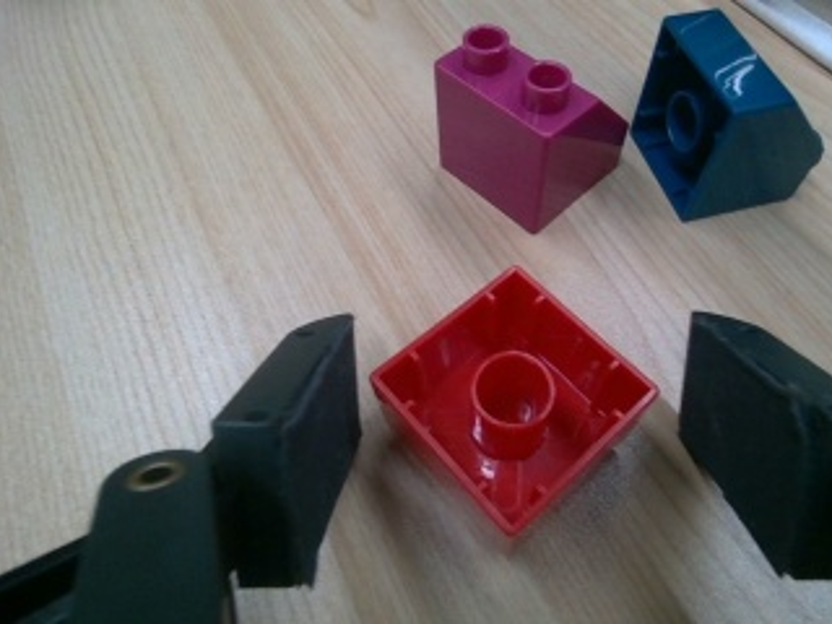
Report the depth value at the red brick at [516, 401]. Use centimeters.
9.8 cm.
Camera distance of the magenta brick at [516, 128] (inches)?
4.3 in.
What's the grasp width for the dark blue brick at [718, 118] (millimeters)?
35 mm.
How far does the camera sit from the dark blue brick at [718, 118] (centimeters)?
11.5 cm.
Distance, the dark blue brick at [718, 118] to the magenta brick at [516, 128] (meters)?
0.043 m.
